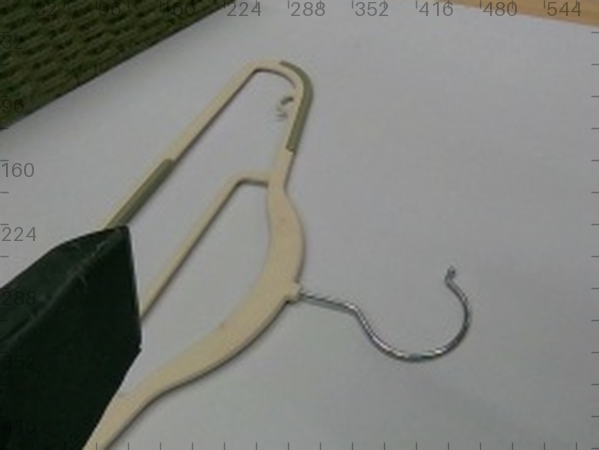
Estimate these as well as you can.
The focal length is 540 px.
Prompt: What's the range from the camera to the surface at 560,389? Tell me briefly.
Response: Roughly 202 mm.

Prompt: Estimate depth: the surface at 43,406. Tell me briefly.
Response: Around 69 mm.

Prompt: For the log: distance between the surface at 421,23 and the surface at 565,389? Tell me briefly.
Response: It's about 331 mm.

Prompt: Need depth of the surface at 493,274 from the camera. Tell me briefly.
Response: Roughly 245 mm from the viewpoint.

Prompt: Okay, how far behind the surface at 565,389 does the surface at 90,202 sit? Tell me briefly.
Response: Something like 137 mm.

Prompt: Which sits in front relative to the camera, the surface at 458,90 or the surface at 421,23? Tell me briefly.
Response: It's the surface at 458,90.

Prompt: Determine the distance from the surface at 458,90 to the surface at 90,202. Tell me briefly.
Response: The distance is about 249 mm.

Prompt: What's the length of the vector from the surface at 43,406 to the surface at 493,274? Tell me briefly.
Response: Straight line: 214 mm.

